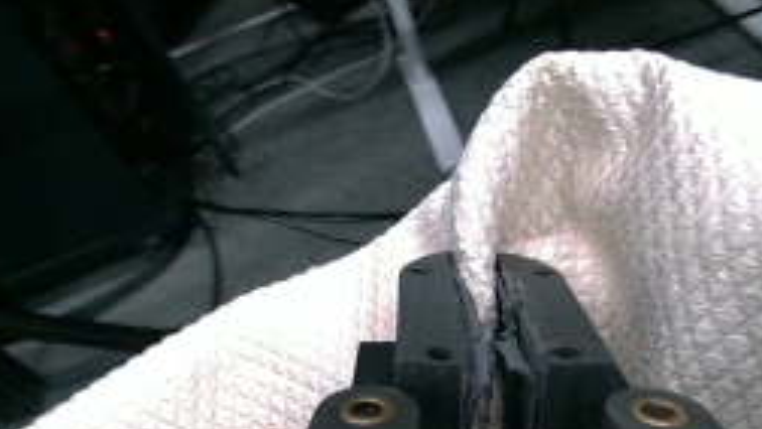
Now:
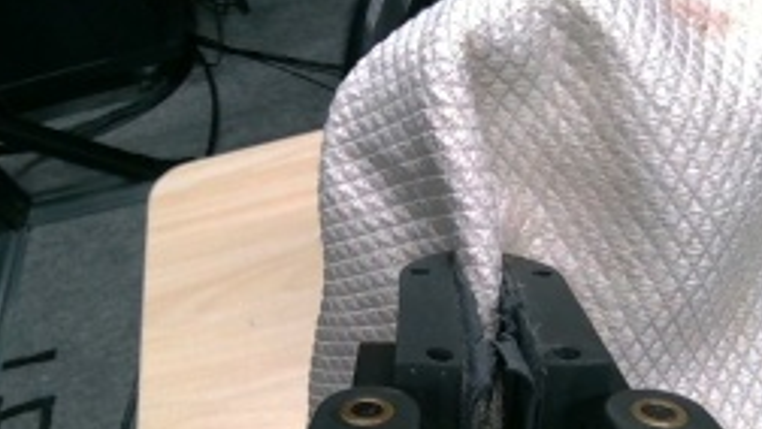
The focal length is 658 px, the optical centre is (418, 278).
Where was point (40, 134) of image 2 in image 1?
[49, 323]
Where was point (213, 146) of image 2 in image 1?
[217, 305]
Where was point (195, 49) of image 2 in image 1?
[194, 213]
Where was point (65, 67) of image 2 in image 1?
[72, 251]
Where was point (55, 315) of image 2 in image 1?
out of view
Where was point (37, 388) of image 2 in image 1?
out of view
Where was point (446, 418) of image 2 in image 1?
on the gripper
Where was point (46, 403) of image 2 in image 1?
out of view
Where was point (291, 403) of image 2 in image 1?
out of view
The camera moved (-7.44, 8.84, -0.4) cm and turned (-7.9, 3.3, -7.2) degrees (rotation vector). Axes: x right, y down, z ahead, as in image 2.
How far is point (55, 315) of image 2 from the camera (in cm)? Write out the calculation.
In image 1: out of view, so can't triangulate
Depth ≈ 115.5 cm
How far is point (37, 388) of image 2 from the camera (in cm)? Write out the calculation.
In image 1: out of view, so can't triangulate
Depth ≈ 107.9 cm
